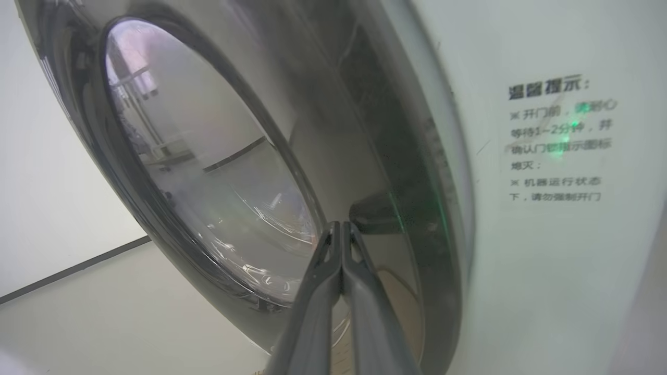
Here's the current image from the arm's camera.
From the lens, the surface at (141, 323) is about 81.2 centimetres away.
Judging by eye, the surface at (180, 332) is 74.2 centimetres from the camera.
The straight-line distance between the surface at (141, 323) and the surface at (211, 333) is 31.2 centimetres.
The camera sees the surface at (196, 315) at a depth of 78.2 centimetres.
The camera sees the surface at (211, 333) at a depth of 70.1 centimetres.
The surface at (151, 336) appears at a camera distance of 75.9 centimetres.
